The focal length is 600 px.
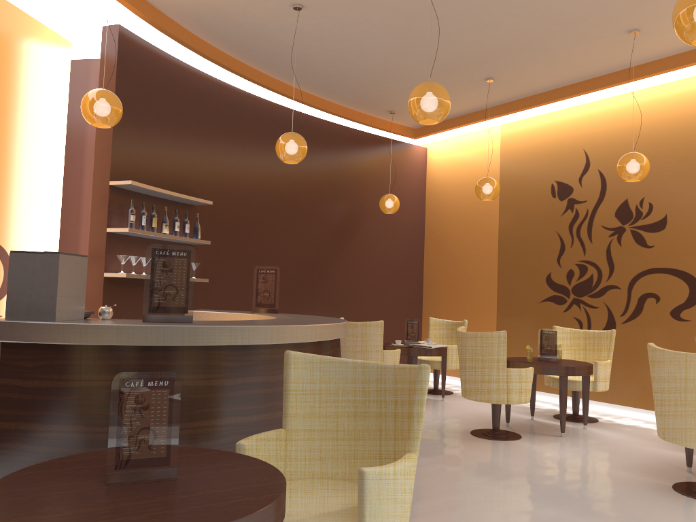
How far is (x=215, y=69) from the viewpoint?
23.2 ft

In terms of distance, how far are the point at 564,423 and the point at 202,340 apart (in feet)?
13.5

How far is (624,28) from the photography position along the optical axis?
5932 mm

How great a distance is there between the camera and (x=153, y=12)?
5829mm

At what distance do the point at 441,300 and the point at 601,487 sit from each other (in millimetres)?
5450

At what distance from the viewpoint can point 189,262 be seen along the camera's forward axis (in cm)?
325

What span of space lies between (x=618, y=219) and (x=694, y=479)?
11.8ft

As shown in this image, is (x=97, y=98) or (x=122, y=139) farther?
(x=122, y=139)

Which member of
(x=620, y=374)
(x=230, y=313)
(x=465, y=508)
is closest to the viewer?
(x=465, y=508)

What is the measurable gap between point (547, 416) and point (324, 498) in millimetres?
5086

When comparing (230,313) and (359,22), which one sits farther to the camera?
(359,22)

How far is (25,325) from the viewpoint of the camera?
2.83 m

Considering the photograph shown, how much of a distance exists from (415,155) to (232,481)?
849cm

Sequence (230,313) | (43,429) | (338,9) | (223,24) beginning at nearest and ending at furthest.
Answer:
(43,429) < (230,313) < (338,9) < (223,24)

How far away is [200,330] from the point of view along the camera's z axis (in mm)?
3016

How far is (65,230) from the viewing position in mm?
6608

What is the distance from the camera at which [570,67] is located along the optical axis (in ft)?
22.8

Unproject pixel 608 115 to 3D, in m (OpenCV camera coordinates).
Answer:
(3.25, -1.82, 7.52)

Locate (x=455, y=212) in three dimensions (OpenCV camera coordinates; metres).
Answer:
(1.69, -0.76, 9.47)

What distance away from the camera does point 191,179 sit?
22.3 ft

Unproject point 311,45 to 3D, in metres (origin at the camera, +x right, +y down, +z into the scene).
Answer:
(-0.40, -2.36, 6.59)

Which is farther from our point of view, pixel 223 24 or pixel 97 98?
pixel 223 24

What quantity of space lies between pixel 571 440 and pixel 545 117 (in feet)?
14.8
